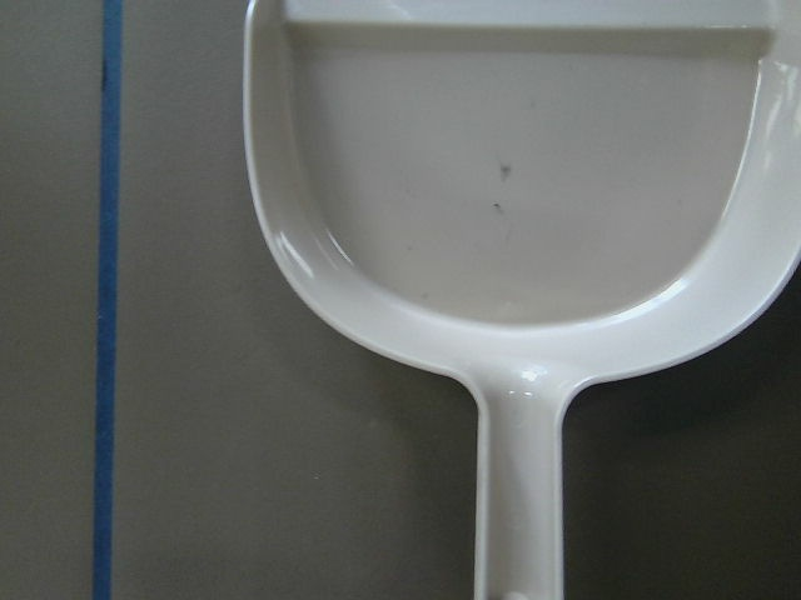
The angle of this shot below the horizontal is 84 deg.
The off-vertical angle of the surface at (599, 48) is 89 deg.
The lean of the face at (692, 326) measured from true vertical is 54 deg.
